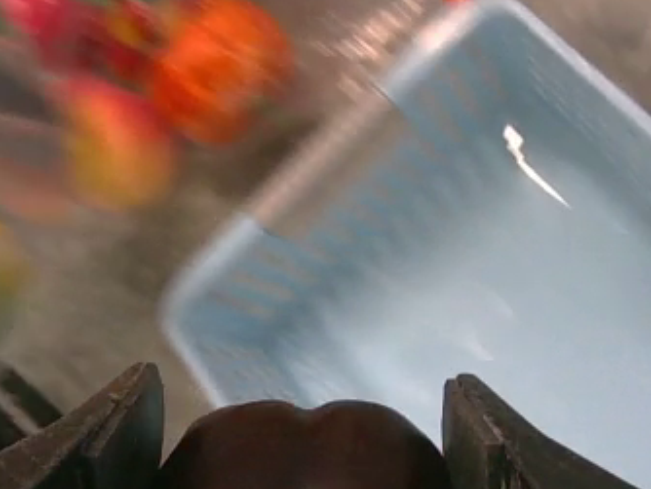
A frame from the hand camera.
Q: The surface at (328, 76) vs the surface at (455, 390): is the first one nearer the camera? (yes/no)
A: No.
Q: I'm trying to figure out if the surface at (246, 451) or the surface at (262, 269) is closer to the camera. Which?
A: The surface at (246, 451).
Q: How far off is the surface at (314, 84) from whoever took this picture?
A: About 40.0 cm.
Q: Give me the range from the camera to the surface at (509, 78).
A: About 36.6 cm.
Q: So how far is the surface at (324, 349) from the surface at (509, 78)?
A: About 16.5 cm.
